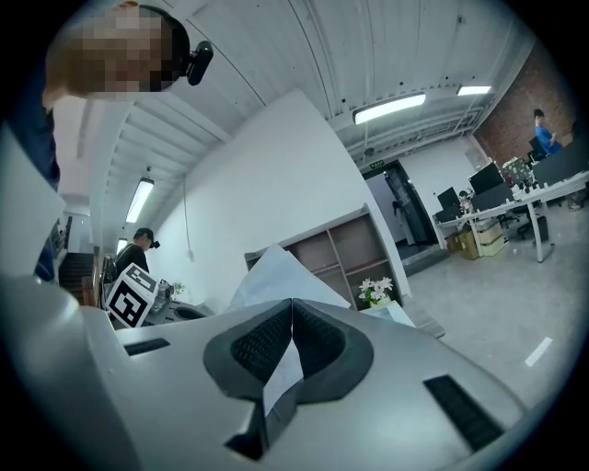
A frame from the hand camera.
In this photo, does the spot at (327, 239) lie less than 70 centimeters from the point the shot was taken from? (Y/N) N
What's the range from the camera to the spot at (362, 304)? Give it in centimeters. Close to 73.1 centimeters.
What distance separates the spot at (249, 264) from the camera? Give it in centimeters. Close to 98.6 centimeters.
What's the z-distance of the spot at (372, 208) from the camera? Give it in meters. Somewhere near 0.818 meters.
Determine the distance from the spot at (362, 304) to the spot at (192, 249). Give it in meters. About 1.804 meters apart.
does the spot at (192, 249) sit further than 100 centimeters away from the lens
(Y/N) Y
